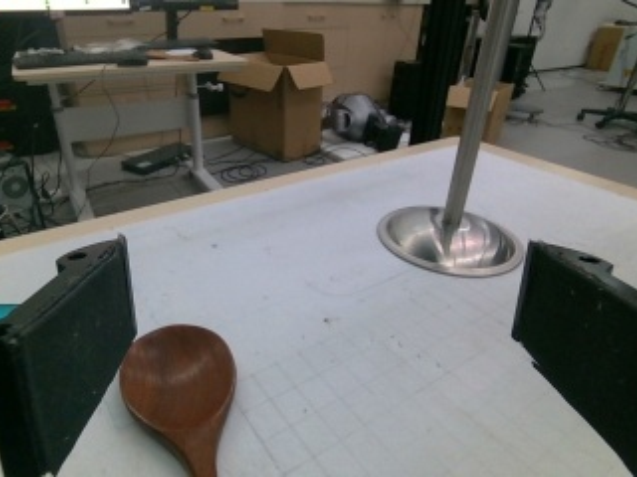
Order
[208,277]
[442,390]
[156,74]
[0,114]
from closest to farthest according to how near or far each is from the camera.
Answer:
1. [442,390]
2. [208,277]
3. [156,74]
4. [0,114]

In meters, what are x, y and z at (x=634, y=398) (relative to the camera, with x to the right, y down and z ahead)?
(0.046, 0.024, 0.068)

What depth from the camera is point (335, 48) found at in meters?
3.009

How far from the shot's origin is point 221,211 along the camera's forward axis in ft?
1.671

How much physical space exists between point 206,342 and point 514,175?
0.540 m

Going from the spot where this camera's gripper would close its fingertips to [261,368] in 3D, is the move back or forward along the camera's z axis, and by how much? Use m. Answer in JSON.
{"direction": "forward", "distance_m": 0.187}

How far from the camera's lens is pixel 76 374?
0.066m

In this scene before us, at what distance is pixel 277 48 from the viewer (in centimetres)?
257.0

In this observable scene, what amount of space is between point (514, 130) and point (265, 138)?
2017 millimetres

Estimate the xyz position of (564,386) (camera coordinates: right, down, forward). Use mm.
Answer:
(45, 27, 83)

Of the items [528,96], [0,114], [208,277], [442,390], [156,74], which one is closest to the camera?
[442,390]

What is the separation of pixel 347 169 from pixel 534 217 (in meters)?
0.255

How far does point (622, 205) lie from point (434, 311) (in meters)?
0.375

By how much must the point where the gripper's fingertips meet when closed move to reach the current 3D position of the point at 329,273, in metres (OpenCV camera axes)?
(0.010, 0.025, 0.297)

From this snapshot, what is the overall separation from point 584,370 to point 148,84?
2.299 metres

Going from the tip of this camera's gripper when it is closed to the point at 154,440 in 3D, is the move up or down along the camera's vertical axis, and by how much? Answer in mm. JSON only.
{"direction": "down", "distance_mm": 112}

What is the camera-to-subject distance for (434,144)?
0.813 meters

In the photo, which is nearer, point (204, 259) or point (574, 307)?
point (574, 307)

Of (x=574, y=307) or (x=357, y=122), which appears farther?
(x=357, y=122)

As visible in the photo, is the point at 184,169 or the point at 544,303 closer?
the point at 544,303

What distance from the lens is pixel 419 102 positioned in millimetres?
1567

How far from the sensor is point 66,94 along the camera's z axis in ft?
6.070

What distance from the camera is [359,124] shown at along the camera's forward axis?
2667 millimetres

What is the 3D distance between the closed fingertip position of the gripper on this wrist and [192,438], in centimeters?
17.4

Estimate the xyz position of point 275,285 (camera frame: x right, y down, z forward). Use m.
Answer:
(-0.039, 0.042, 0.389)

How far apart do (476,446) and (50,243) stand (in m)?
0.423

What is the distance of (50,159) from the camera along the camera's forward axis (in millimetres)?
2442
